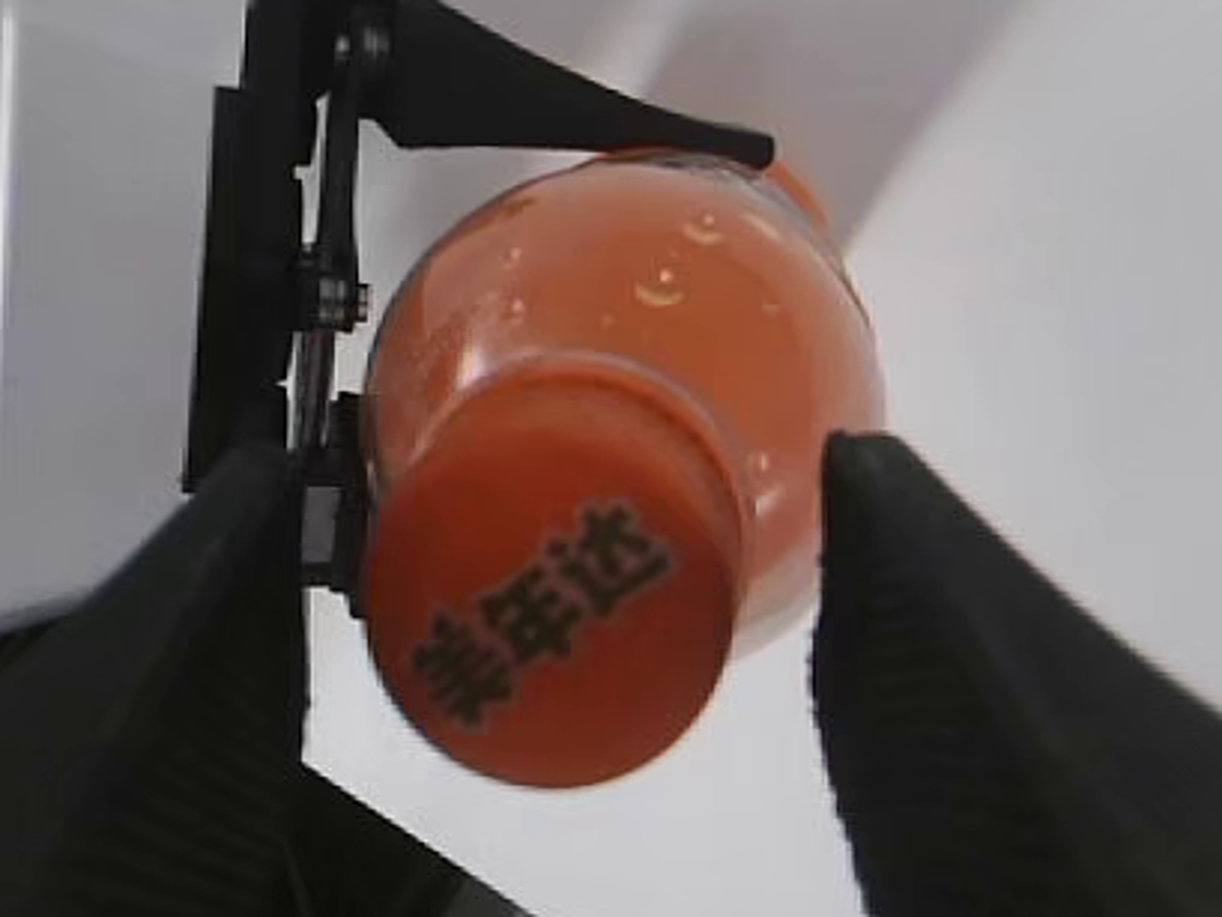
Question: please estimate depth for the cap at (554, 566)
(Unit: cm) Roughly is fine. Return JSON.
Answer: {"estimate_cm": 11}

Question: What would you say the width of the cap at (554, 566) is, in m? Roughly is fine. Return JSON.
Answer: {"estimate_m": 0.03}

